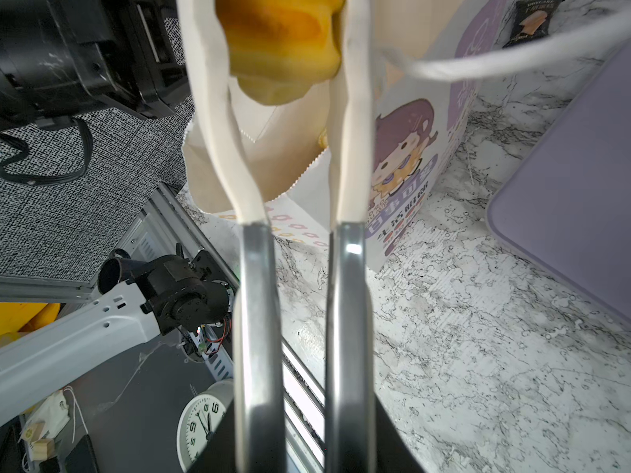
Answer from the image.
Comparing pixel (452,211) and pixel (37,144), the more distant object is pixel (37,144).
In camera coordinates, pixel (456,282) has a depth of 34 centimetres.
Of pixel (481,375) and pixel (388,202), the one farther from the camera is pixel (481,375).
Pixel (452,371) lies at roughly 32 centimetres from the camera.
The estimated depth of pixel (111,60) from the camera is 13 centimetres.
